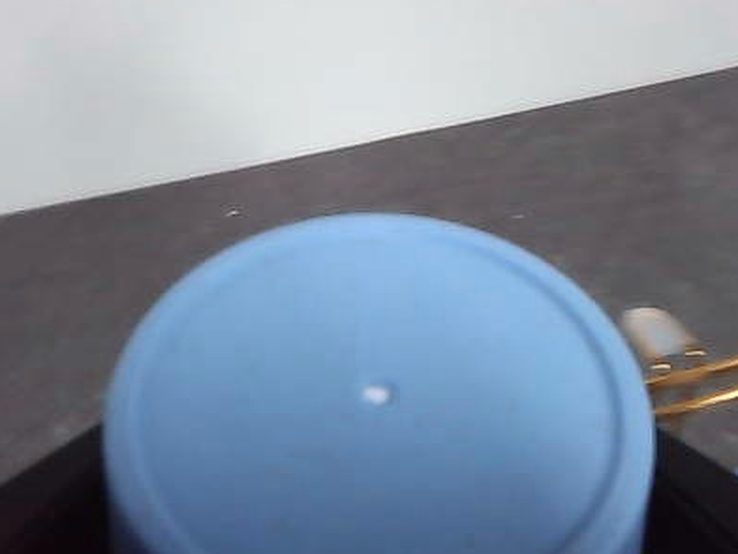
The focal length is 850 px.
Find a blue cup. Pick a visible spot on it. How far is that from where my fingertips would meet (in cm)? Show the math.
Where the fingertips would meet: pixel (376, 454), depth ≈ 12.3 cm
Blue cup: pixel (378, 425), depth ≈ 8.7 cm
Forward = object depth − fingertip depth = 8.7 − 12.3 = -3.6 cm
Right of the fingertips ≈ 0.0 cm
Down from the fingertips ≈ -1.2 cm
Straight-line distance = √(forward² + right² + down²) = √((-3.6)² + 0.0² + (-1.2)²) = 3.8 cm
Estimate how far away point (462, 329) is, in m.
0.095
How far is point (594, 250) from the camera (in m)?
0.622
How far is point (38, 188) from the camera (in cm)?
63.6
